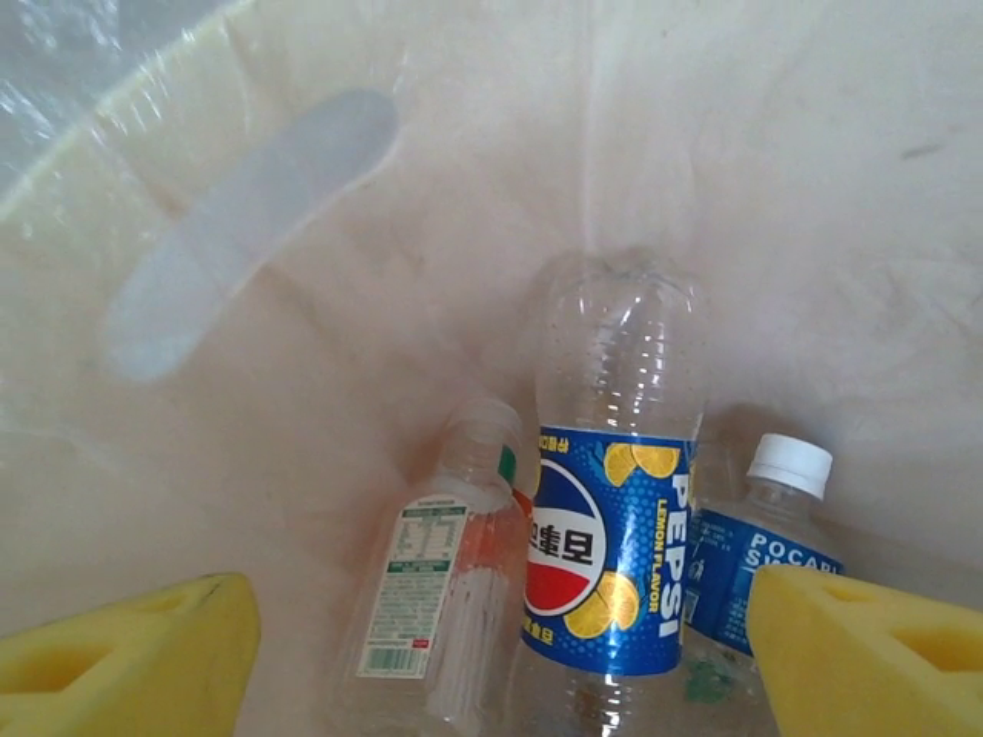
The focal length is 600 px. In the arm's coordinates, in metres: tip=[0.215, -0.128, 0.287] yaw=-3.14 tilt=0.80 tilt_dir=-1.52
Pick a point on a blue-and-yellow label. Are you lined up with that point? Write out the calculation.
Blue-and-yellow label: at (605, 584)
Going straight down, the gripper lands at: (520, 594)
Gap right in the image: about 0.027 m
Gap up in the image: about 0.003 m
Image right, in the arm's axes = (cos(yaw), sin(yaw)) = (cos(-3.14), sin(-3.14)) = (-1.000, -0.002)
Image up, in the arm's axes = (-sin(yaw), cos(yaw)) = (0.002, -1.000)
Move = gap right * image right + gap up * image up = 0.027 * (-1.000, -0.002) + 0.003 * (0.002, -1.000) = (-0.027, -0.003) m
Target = tip + move = (0.215, -0.128) + (-0.027, -0.003) = (0.188, -0.131) m
Distance to move = sqrt((-0.027)^2 + (-0.003)^2) = 0.027 m
Lined up (within 0.02 m)? 0.027 >= 0.02, so no
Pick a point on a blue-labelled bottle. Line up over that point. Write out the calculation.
Blue-labelled bottle: at (765, 528)
Going straight down, the gripper lands at: (520, 594)
Gap right in the image: about 0.093 m
Gap up in the image: about 0.022 m
Image right, in the arm's axes = (cos(yaw), sin(yaw)) = (cos(-3.14), sin(-3.14)) = (-1.000, -0.002)
Image up, in the arm's axes = (-sin(yaw), cos(yaw)) = (0.002, -1.000)
Move = gap right * image right + gap up * image up = 0.093 * (-1.000, -0.002) + 0.022 * (0.002, -1.000) = (-0.093, -0.022) m
Target = tip + move = (0.215, -0.128) + (-0.093, -0.022) = (0.122, -0.150) m
Distance to move = sqrt((-0.093)^2 + (-0.022)^2) = 0.096 m
Lined up already (within 0.02 m)? 0.096 >= 0.02, so no
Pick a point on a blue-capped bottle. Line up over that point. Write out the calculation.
Blue-capped bottle: at (622, 360)
Going straight down, the gripper lands at: (520, 594)
Gap right in the image: about 0.039 m
Gap up in the image: about 0.078 m
Image right, in the arm's axes = (cos(yaw), sin(yaw)) = (cos(-3.14), sin(-3.14)) = (-1.000, -0.002)
Image up, in the arm's axes = (-sin(yaw), cos(yaw)) = (0.002, -1.000)
Move = gap right * image right + gap up * image up = 0.039 * (-1.000, -0.002) + 0.078 * (0.002, -1.000) = (-0.039, -0.078) m
Target = tip + move = (0.215, -0.128) + (-0.039, -0.078) = (0.176, -0.206) m
Distance to move = sqrt((-0.039)^2 + (-0.078)^2) = 0.087 m
Lined up already (within 0.02 m)? 0.087 >= 0.02, so no
